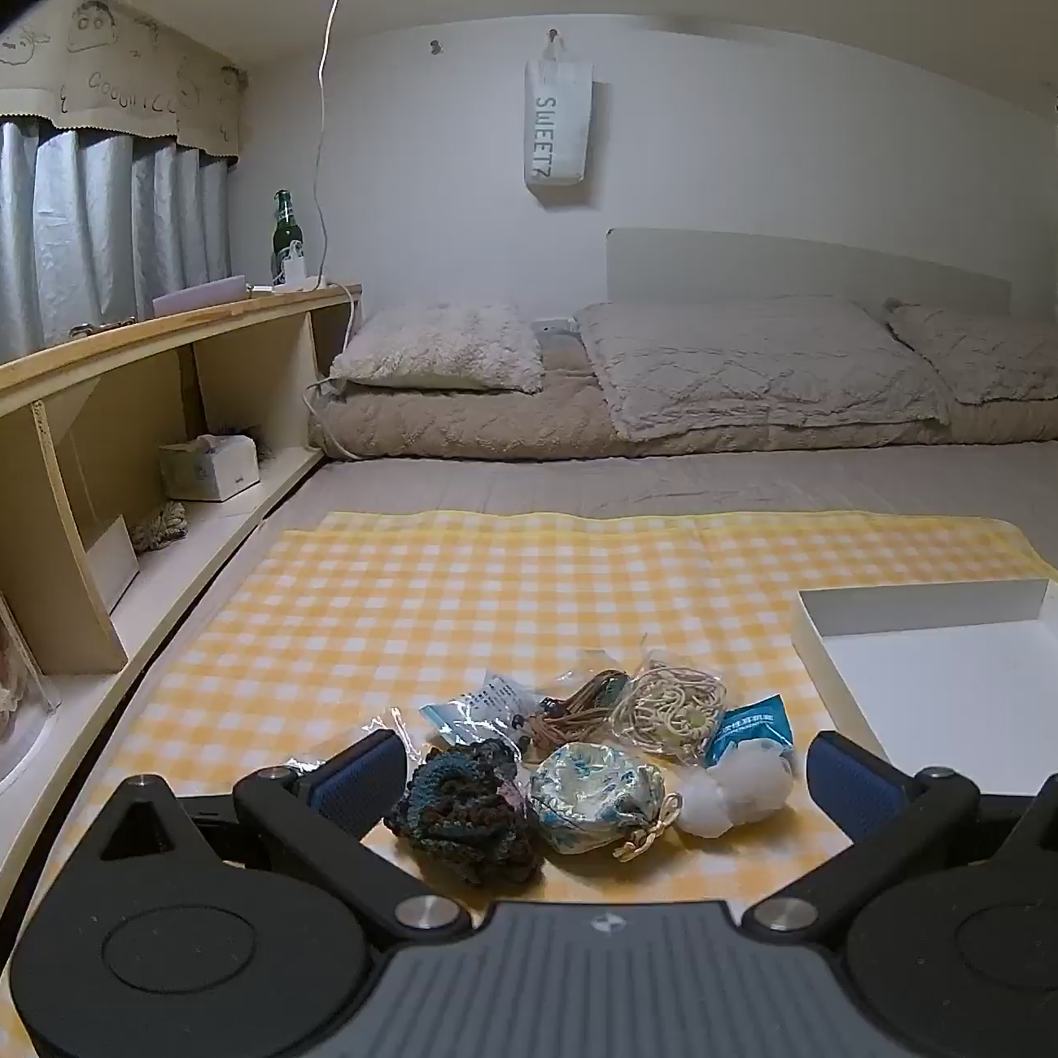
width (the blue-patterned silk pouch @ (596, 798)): 8.5 cm
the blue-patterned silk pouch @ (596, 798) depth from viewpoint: 31.3 cm
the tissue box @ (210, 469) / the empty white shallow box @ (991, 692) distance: 97.9 cm
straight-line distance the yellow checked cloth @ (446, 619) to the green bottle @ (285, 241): 104.7 cm
